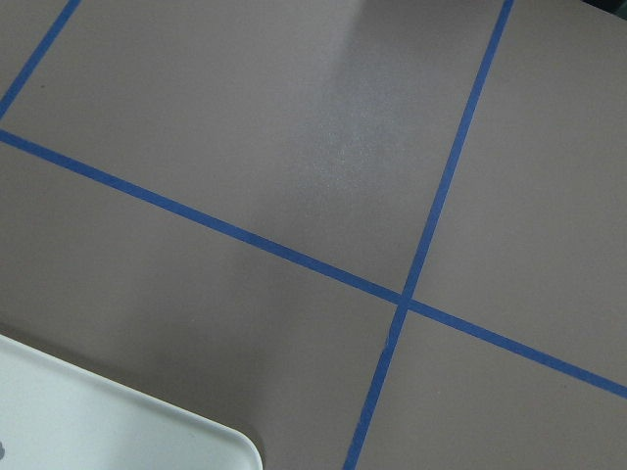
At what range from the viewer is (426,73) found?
1.537ft

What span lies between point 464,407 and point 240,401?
194 mm

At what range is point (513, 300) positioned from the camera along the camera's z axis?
0.423m

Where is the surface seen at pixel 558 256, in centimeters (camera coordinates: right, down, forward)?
(23.8, 2.2, 43.8)

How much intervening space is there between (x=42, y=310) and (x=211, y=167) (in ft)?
0.607

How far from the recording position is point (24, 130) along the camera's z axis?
1.329ft

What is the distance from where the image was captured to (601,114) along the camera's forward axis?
48.2 centimetres

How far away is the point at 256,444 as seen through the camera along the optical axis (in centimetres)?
36.9

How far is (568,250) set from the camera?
1.448 feet

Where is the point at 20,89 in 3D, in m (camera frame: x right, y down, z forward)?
(-0.270, -0.132, 0.414)

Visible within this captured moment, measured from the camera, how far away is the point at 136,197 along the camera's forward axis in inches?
15.89

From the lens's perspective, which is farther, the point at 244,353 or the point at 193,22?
the point at 193,22

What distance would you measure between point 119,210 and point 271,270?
0.476ft

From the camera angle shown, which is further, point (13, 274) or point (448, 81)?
point (448, 81)

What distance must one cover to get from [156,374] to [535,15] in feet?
1.763

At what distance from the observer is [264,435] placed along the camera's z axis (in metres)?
0.371

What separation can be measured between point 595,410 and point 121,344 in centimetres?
42.1

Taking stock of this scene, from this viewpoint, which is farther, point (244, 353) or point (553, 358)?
point (553, 358)

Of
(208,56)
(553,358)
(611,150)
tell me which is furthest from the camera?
(611,150)

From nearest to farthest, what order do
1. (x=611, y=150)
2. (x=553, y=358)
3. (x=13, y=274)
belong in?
(x=13, y=274)
(x=553, y=358)
(x=611, y=150)

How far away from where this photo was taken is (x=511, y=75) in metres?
0.480

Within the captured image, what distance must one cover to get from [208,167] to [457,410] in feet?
1.018

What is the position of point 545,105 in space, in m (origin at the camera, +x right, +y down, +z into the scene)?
(0.244, -0.136, 0.476)
